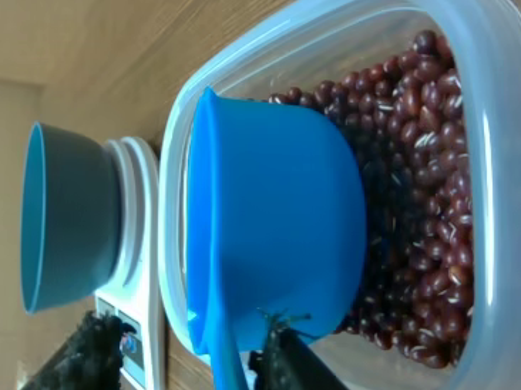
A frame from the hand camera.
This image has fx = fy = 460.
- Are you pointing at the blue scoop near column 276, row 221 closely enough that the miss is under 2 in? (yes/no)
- Yes
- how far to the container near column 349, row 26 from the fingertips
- I'd put it at 9.4 cm.
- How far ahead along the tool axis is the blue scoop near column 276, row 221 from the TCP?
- About 2.1 cm along the axis.
